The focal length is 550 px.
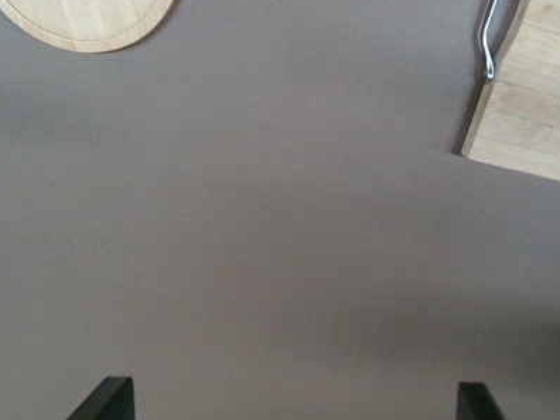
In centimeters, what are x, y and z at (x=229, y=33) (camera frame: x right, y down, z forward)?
(-3.6, -12.9, 40.4)

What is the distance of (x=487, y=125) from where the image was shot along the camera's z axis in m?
0.42

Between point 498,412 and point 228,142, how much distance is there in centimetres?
33.5

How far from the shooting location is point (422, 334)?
0.51 m

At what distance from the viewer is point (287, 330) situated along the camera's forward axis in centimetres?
49.9

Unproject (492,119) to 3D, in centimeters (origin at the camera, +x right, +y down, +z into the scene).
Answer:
(16.7, -7.1, 41.5)

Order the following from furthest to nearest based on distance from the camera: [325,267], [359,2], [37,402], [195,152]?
[37,402], [325,267], [195,152], [359,2]

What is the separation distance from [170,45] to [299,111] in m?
0.11

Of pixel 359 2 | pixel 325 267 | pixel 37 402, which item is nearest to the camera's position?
pixel 359 2

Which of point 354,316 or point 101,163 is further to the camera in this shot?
point 354,316

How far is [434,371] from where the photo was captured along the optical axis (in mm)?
523

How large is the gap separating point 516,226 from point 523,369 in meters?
0.16

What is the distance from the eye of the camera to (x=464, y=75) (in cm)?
41.8

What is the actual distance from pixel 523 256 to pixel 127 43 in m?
0.38

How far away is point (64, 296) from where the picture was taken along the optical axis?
479 millimetres

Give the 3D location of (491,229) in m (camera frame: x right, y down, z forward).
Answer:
(0.187, 0.017, 0.469)

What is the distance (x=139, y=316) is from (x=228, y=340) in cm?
8.0

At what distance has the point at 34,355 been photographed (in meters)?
0.50

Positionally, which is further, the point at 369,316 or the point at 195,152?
the point at 369,316

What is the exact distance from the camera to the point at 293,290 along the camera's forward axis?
1.589 feet

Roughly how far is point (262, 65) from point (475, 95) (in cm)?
17.0

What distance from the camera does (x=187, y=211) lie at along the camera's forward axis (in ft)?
1.49
